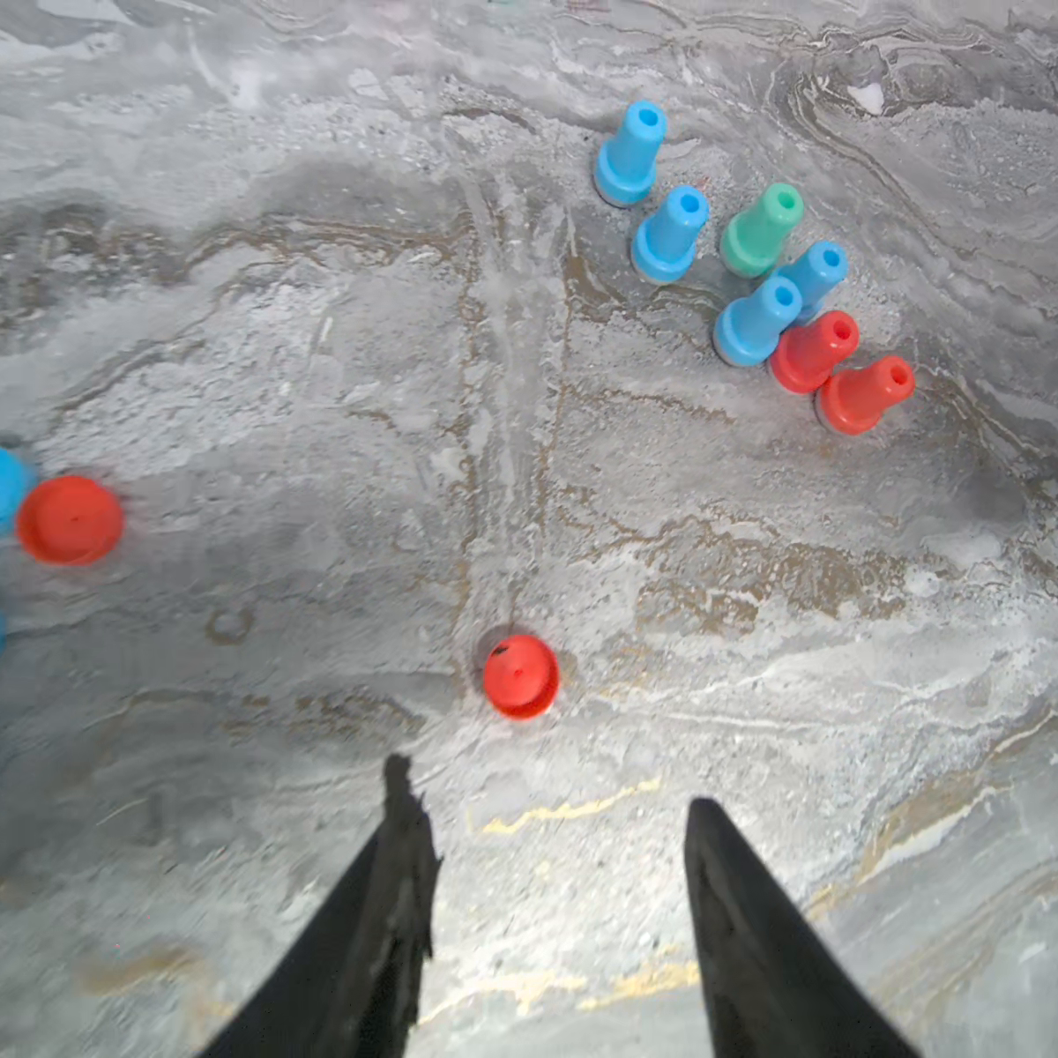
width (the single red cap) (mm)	27
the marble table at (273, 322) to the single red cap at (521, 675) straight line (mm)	148
